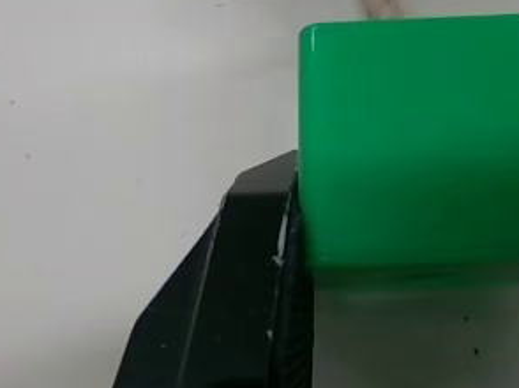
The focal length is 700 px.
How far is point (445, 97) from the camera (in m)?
0.077
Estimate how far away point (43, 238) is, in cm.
10.0
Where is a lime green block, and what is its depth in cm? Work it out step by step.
Position in the image: (428, 149)
Opposite edges: (421, 20), (435, 275)
Apparent span = sqrt((435 - 421)^2 + (275 - 20)^2) = 255 px
Real span ≈ 2.9 cm
Depth = focal length * real span / apparent span = 700 * 2.9 / 255 = 8.0 cm
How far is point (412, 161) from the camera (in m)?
0.075
